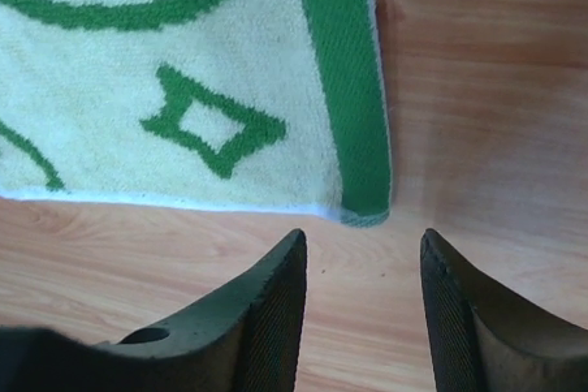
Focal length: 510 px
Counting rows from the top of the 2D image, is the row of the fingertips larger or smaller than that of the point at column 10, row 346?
The row number is smaller for the fingertips.
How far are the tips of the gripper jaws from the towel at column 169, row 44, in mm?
The gap is 76mm.
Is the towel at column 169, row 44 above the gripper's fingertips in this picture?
Yes.
